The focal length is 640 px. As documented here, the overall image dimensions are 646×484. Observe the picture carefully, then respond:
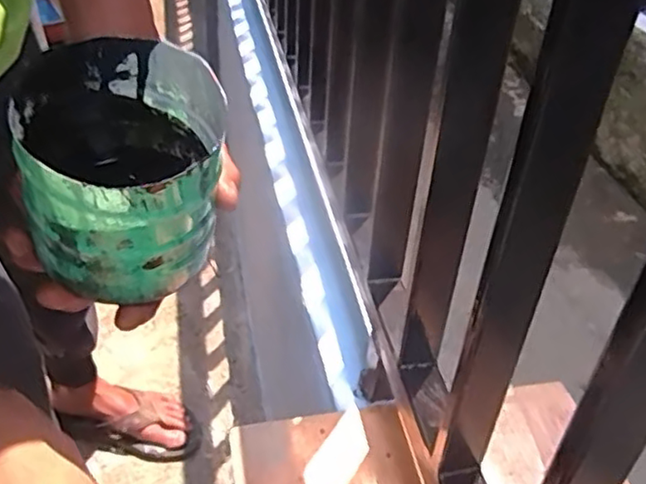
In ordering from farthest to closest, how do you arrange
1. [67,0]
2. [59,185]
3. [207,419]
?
[207,419] > [67,0] > [59,185]

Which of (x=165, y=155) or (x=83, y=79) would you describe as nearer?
(x=83, y=79)

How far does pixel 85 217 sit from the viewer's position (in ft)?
0.957

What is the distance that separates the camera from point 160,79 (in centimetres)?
34.7

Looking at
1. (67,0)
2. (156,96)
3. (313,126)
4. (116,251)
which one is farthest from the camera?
(313,126)

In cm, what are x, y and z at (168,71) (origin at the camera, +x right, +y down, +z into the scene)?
(-8.3, -9.1, 34.2)

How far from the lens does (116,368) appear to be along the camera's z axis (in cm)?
119.9

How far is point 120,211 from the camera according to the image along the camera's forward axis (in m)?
0.289

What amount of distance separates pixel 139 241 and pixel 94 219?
0.024m

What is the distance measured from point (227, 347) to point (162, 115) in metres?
0.951

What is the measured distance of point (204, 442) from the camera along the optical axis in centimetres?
109.9

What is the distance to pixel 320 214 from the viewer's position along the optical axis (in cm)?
83.2

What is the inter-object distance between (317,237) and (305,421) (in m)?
0.272

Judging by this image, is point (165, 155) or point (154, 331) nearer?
point (165, 155)

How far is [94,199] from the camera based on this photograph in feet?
0.928

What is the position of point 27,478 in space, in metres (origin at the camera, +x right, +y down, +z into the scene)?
(-0.149, 0.119, 0.325)

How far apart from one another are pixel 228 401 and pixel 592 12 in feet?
3.363

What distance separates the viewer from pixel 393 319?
54.4cm

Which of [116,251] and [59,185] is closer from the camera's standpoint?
[59,185]

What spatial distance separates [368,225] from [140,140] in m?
0.293

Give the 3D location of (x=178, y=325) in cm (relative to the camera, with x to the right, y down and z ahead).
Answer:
(-29.1, 16.9, 129.5)

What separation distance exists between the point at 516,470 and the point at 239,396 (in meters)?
0.689

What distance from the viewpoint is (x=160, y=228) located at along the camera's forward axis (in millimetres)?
305
